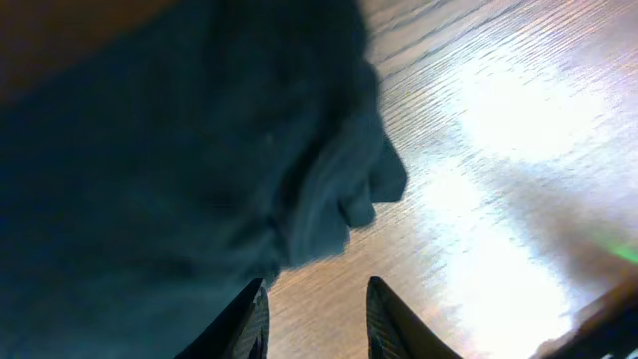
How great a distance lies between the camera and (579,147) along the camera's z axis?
0.710 ft

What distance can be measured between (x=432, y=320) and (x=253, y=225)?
0.157m

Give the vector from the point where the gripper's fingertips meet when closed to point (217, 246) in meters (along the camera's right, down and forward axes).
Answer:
(-0.053, 0.001, 0.076)

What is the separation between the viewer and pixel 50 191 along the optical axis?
14.2 centimetres

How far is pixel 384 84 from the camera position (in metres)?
0.165

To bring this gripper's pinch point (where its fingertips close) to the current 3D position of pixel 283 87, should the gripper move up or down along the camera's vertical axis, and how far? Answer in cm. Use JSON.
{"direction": "up", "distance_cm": 7.7}

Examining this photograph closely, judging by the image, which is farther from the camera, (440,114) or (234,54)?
(440,114)

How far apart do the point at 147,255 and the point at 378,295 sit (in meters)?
0.132

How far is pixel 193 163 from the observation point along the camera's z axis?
15.4 centimetres

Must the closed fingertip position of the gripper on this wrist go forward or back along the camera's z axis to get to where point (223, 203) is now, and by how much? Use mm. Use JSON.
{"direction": "forward", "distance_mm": 68}

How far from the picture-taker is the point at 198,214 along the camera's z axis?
0.532ft

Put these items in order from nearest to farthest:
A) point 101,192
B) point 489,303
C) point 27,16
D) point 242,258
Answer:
point 27,16, point 101,192, point 242,258, point 489,303

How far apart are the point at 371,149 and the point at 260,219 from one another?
70 mm

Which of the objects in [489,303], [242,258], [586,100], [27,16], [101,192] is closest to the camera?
[27,16]

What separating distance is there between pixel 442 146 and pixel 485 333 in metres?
0.174

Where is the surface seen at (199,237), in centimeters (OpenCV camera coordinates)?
(-6.2, 3.0, 16.6)

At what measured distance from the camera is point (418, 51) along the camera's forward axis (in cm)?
16.3

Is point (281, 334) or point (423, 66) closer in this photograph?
point (423, 66)

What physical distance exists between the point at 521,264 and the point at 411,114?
0.159 metres

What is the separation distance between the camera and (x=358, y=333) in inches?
8.75

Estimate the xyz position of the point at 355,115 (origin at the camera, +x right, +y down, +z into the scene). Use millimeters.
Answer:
(18, -33, 165)

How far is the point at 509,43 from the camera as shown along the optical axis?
176mm

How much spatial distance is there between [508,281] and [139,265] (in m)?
0.253

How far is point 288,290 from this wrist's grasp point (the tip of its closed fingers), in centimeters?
10.6

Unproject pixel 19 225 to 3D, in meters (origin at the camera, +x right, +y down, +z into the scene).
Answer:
(-0.134, 0.020, 0.143)

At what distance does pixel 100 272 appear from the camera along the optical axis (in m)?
0.160
